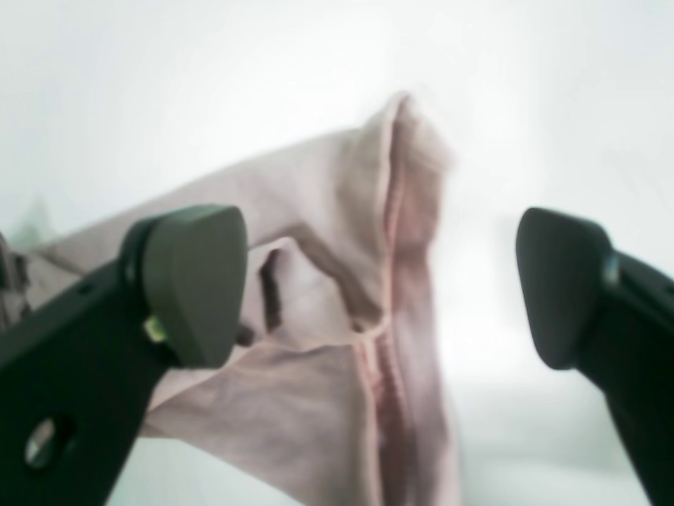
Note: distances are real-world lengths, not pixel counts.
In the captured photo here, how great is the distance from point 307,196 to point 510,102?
11.0cm

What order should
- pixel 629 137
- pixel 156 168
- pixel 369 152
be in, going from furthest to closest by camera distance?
pixel 156 168 > pixel 369 152 > pixel 629 137

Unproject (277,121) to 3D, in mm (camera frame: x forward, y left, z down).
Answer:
(220, 32, -73)

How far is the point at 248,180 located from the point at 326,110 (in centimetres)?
6.2

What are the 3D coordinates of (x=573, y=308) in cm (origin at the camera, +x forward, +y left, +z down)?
(6.8, -4.5, 1.0)

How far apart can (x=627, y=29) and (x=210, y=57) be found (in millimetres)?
220

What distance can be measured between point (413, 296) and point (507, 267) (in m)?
0.047

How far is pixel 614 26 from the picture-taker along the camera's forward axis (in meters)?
0.134

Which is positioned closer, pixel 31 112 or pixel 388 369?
pixel 388 369

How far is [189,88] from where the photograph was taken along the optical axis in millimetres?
258

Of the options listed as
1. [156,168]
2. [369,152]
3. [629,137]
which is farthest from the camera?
[156,168]

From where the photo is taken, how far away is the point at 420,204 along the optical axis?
0.592 ft

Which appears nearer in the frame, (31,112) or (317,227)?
(317,227)

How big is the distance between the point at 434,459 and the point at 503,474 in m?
0.032

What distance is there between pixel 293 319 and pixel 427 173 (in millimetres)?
106

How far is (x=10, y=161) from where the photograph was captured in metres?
0.398

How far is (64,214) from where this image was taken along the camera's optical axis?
0.354 meters

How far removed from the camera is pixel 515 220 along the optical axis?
0.520 feet

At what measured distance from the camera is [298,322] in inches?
8.46

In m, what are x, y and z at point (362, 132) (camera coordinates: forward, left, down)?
(0.193, -0.013, -0.060)

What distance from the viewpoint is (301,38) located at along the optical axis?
208mm

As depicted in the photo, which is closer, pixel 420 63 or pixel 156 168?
pixel 420 63

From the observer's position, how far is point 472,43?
16.3cm
